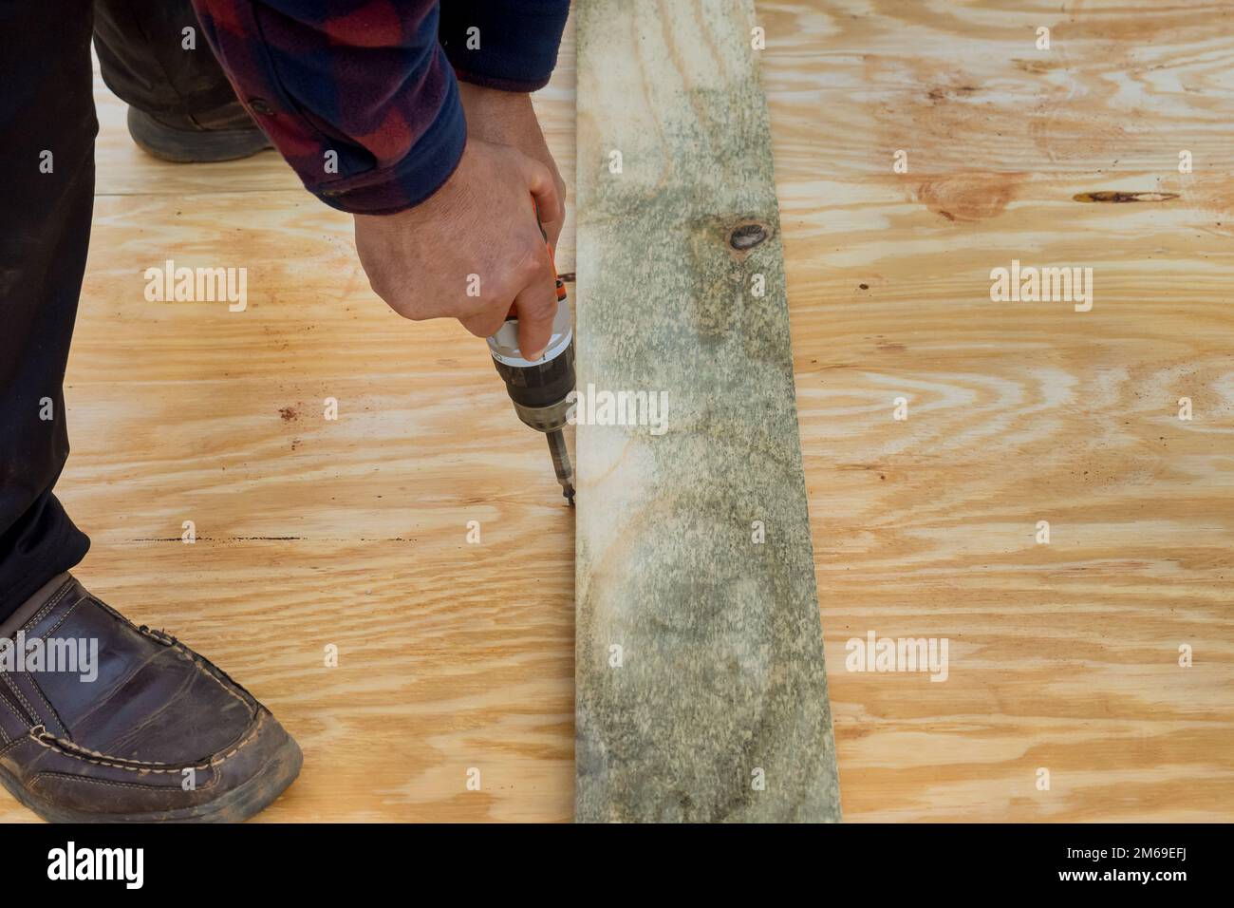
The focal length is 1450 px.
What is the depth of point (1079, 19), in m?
1.193
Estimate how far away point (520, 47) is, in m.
0.772
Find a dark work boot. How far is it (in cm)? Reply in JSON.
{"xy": [197, 135], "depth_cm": 113.2}
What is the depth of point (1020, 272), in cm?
103.0
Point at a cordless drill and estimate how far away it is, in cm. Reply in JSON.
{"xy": [541, 378], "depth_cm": 86.8}
